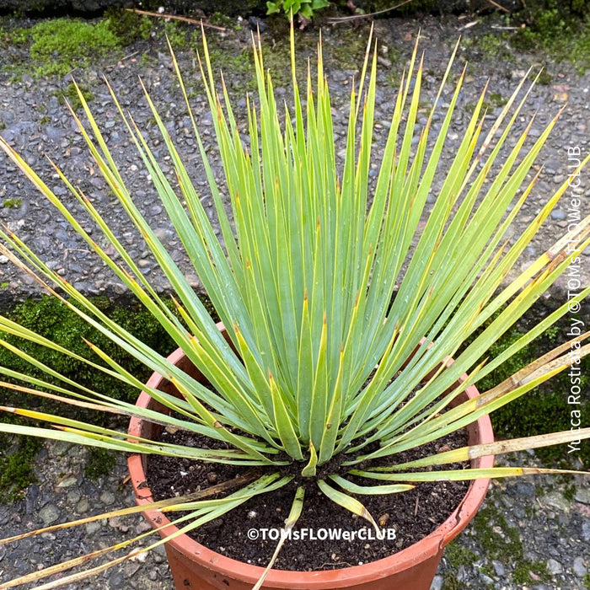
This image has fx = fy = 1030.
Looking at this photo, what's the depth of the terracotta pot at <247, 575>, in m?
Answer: 0.718 metres
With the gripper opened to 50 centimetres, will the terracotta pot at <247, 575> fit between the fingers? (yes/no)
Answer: yes
